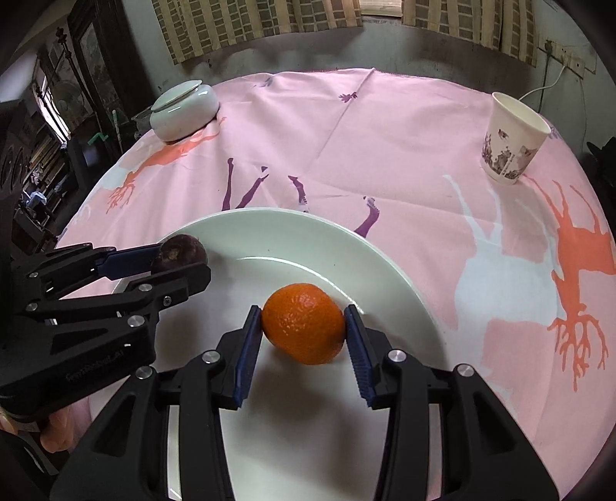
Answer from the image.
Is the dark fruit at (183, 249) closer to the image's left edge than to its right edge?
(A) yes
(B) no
A
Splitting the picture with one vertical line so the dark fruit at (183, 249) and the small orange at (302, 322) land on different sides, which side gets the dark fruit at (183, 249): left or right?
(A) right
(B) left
B
